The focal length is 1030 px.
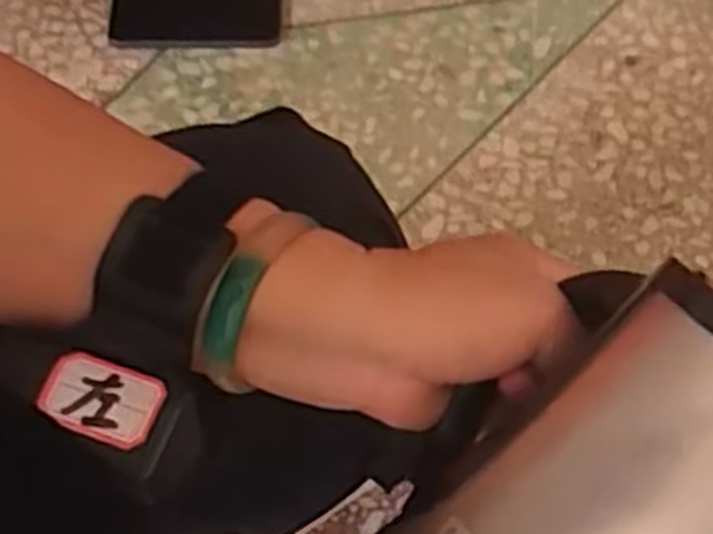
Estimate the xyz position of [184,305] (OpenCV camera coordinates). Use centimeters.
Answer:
(-5.5, 1.2, 33.3)

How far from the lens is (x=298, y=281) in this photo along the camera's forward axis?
1.097 feet

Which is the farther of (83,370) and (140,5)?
(140,5)

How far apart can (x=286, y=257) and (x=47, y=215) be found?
0.076 metres

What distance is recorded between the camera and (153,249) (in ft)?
1.098

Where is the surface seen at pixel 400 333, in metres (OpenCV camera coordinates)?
(0.014, 0.021, 0.332)

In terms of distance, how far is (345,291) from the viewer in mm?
333

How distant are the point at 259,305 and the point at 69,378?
2.47 inches

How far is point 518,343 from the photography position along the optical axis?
0.336 meters

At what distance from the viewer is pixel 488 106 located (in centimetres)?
95.9

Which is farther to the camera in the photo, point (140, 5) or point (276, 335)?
point (140, 5)

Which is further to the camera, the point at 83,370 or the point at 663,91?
the point at 663,91

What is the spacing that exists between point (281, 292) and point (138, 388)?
53 mm

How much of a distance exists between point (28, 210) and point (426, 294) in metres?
0.129

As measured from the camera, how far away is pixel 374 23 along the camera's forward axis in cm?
100.0

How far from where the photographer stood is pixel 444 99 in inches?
37.75

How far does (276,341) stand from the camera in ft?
1.114

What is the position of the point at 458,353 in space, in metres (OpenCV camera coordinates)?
(0.034, 0.028, 0.335)

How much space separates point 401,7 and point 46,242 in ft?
2.407

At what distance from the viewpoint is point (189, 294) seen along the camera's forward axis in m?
0.333

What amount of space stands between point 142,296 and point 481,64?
702 millimetres
